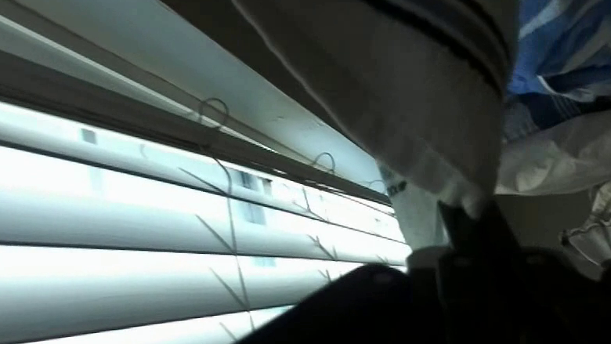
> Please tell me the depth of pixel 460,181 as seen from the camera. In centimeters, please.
Looking through the camera, pixel 460,181 is about 14.1 cm away.
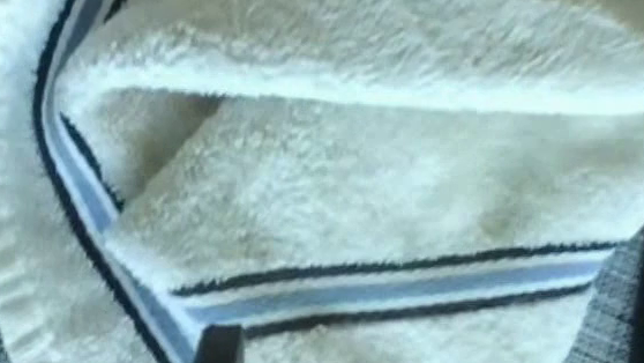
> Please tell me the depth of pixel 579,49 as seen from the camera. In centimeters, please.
Looking through the camera, pixel 579,49 is about 24.4 cm away.
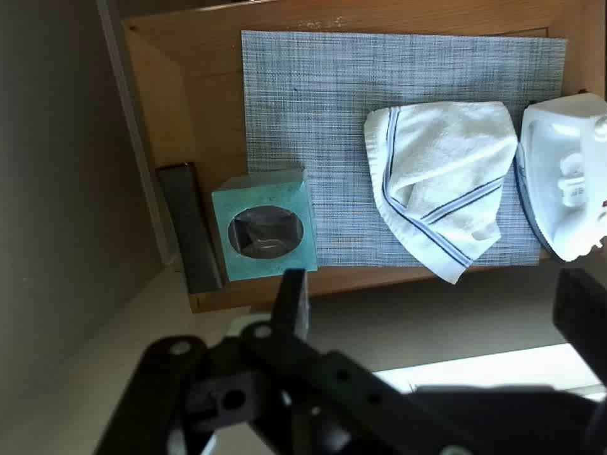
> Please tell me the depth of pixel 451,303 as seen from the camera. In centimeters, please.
Looking through the camera, pixel 451,303 is about 74.3 cm away.
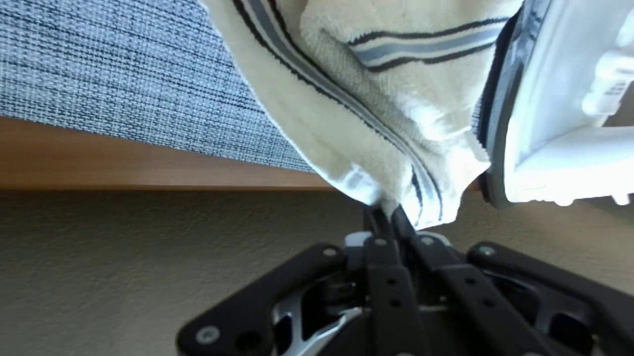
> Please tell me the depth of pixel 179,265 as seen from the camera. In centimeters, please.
Looking through the camera, pixel 179,265 is about 25.8 cm away.
